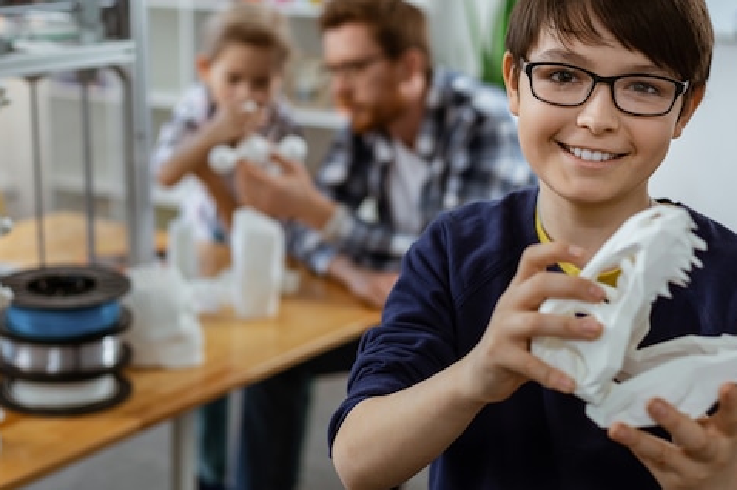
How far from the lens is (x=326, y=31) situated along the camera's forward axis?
2.30 meters

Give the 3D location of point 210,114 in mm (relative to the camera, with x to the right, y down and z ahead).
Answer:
(-344, -283, 2527)

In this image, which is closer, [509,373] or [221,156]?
[509,373]

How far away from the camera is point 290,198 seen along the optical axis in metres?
2.12

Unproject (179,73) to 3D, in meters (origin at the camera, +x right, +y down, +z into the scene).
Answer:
(-0.75, -0.68, 4.58)

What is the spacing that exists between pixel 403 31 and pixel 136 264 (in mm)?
714

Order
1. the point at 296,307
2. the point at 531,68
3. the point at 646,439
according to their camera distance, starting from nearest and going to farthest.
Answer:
1. the point at 646,439
2. the point at 531,68
3. the point at 296,307

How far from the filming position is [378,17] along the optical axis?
2.27m

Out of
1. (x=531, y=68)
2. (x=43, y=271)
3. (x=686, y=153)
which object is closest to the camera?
(x=531, y=68)

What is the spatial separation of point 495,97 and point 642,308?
1587 mm

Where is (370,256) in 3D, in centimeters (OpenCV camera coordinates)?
(0, 2, 218)

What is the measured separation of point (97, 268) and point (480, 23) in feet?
7.16

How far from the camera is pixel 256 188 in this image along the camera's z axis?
2.10m

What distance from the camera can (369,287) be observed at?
2.08m

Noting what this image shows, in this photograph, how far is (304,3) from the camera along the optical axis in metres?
3.98

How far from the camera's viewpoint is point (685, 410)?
2.47 ft

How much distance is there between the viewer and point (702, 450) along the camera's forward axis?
2.44ft

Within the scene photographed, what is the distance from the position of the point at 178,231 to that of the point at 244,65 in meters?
0.51

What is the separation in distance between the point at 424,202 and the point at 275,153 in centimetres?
33

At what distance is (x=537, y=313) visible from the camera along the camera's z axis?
28.7 inches

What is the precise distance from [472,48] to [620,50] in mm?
2847

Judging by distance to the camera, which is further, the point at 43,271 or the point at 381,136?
the point at 381,136
